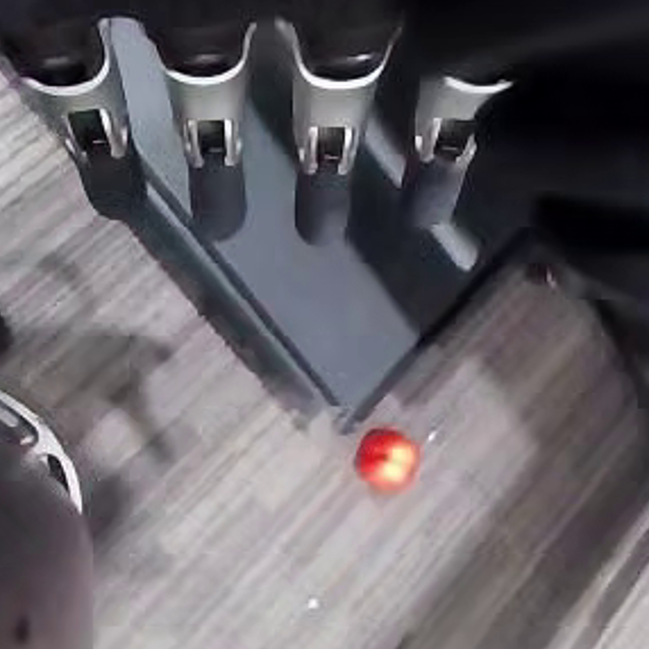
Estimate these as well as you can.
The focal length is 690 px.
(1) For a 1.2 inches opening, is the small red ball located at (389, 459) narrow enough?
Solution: no
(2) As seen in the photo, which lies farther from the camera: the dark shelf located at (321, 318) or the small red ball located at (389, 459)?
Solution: the small red ball
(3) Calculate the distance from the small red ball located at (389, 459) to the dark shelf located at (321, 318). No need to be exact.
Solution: 20 centimeters
